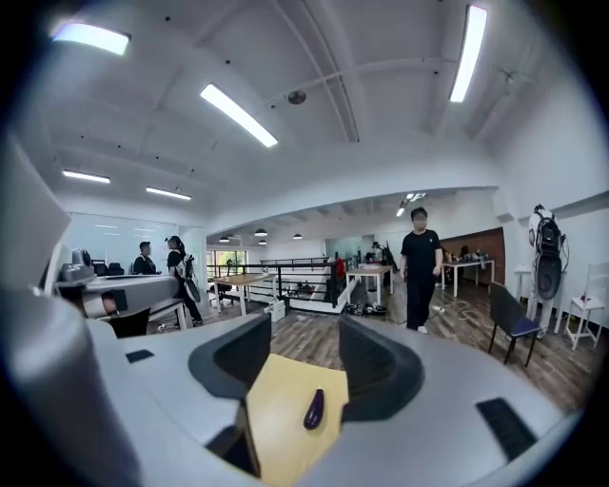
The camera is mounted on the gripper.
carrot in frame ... false
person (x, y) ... (419, 266)
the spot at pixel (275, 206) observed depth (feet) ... 12
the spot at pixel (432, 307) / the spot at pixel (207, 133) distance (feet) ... 20
